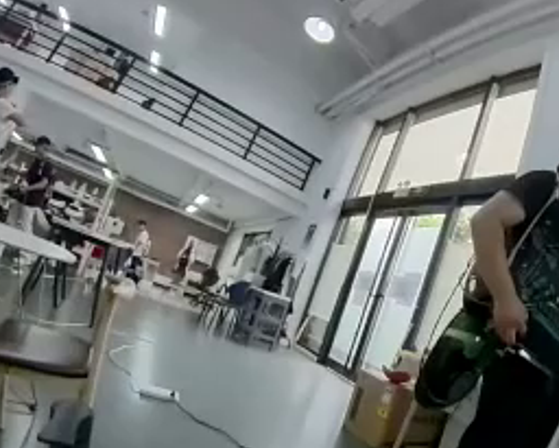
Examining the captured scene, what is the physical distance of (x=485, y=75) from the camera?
3.88m

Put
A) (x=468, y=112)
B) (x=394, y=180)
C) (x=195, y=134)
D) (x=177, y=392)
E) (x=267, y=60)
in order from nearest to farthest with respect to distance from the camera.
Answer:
(x=177, y=392) → (x=468, y=112) → (x=394, y=180) → (x=195, y=134) → (x=267, y=60)

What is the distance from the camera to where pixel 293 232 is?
6214 millimetres

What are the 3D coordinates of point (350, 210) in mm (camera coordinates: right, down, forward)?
(1124, -233, 5387)

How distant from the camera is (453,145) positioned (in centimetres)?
398.0

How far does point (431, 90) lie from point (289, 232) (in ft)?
11.39

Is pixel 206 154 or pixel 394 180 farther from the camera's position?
pixel 206 154

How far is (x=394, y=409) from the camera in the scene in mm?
1797

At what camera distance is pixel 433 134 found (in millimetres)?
4507

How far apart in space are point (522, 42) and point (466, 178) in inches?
74.79

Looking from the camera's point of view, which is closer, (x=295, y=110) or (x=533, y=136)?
(x=533, y=136)

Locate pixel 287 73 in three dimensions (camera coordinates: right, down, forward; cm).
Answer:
(3.3, -299.3, 674.9)

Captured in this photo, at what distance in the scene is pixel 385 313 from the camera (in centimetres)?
370.8

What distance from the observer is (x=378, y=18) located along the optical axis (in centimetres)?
472.3

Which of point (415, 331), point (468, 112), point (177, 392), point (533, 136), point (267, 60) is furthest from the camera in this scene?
point (267, 60)

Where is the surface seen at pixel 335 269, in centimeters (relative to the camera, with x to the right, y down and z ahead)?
(83.8, 69.9, 510.3)

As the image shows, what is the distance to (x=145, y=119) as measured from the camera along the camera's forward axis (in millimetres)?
5637

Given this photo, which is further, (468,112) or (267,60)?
(267,60)

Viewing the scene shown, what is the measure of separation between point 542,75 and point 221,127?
16.526 ft

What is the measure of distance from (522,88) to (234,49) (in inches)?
199.20

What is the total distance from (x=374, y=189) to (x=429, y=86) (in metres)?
1.81

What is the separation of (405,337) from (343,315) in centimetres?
129.0

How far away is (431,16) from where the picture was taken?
170.76 inches
